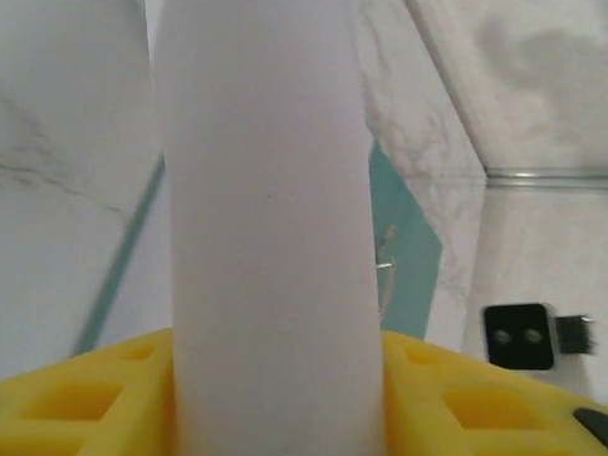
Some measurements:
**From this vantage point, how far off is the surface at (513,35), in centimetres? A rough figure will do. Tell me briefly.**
The depth of the surface at (513,35) is 57cm.

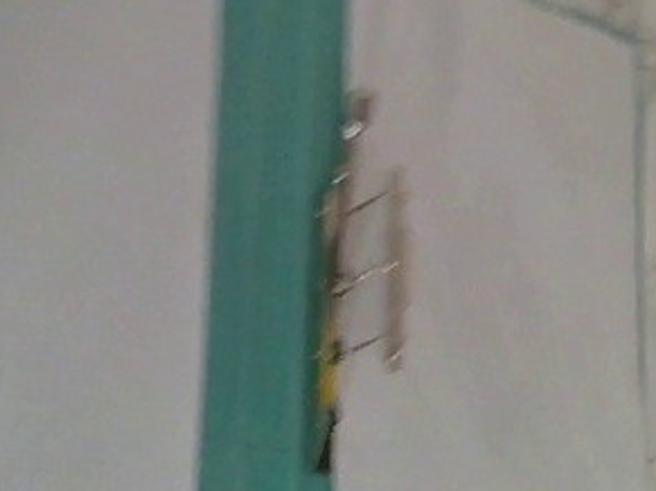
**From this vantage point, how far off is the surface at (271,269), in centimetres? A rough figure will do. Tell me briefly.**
The depth of the surface at (271,269) is 30cm.

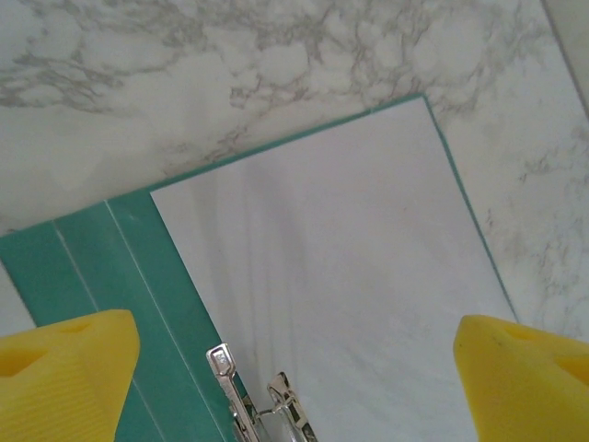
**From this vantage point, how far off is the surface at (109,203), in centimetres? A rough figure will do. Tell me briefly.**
The depth of the surface at (109,203) is 15cm.

